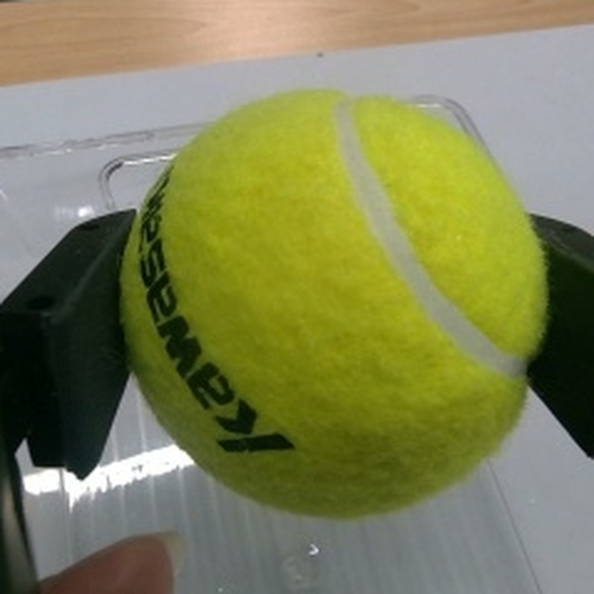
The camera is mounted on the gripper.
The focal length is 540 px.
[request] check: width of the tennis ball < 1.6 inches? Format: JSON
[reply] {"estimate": false}
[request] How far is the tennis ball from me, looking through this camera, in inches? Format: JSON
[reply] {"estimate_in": 2.7}
